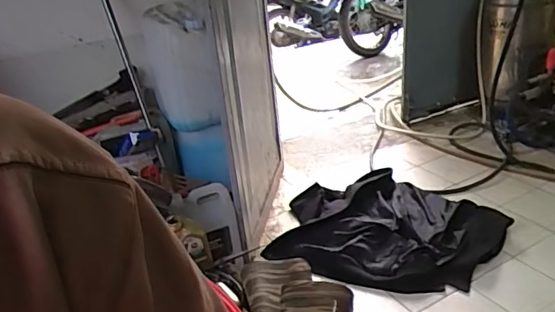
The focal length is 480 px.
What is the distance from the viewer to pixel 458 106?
2.448 meters

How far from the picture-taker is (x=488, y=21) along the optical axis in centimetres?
217.8

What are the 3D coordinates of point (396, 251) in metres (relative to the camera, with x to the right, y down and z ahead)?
(0.355, 0.282, 1.437)

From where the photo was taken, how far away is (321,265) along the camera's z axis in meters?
1.415

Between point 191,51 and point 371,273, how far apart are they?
33.57 inches

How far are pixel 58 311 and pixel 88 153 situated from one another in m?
0.073

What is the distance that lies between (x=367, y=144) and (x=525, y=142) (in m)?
0.673

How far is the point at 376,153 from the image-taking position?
213.2 cm

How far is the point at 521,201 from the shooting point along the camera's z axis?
5.531 ft

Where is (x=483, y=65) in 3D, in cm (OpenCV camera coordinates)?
(96.8, -42.6, 226.9)

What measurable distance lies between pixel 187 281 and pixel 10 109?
0.402 ft

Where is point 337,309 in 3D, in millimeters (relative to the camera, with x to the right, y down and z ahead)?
(132, 337, 1064)

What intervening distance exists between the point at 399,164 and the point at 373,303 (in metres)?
0.837

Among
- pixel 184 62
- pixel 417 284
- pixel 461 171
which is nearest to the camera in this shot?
pixel 417 284

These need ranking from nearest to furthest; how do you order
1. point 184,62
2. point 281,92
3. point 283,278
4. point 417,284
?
point 283,278 < point 417,284 < point 184,62 < point 281,92

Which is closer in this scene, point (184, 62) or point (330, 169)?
point (184, 62)

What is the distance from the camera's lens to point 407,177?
1.939 m

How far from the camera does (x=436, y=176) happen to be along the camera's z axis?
6.246 ft

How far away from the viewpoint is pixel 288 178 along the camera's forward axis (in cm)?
200.1

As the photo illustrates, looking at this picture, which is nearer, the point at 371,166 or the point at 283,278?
the point at 283,278

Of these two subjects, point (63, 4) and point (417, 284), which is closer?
point (417, 284)

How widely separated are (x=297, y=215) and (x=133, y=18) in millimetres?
862

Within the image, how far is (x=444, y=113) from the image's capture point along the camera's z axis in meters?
2.474
